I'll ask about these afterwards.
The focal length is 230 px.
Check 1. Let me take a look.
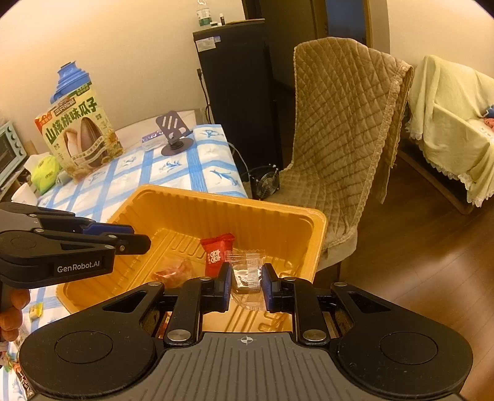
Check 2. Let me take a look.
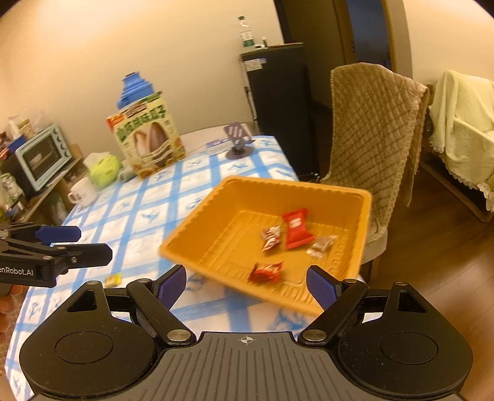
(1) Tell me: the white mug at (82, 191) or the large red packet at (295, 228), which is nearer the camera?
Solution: The large red packet.
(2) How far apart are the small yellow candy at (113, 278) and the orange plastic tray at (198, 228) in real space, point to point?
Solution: 200 mm.
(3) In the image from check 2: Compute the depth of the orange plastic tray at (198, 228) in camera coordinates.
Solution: 381 mm.
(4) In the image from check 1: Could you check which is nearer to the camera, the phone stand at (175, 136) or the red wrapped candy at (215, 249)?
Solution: The red wrapped candy.
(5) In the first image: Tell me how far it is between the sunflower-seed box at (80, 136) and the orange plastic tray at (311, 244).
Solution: 637 mm.
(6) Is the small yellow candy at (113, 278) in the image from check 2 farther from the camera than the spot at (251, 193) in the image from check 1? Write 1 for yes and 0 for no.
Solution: 0
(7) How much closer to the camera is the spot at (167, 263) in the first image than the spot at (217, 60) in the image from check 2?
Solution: 790 mm.
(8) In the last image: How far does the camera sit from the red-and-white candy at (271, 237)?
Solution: 363 mm.
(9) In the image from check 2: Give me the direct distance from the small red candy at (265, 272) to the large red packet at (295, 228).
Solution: 89 mm.
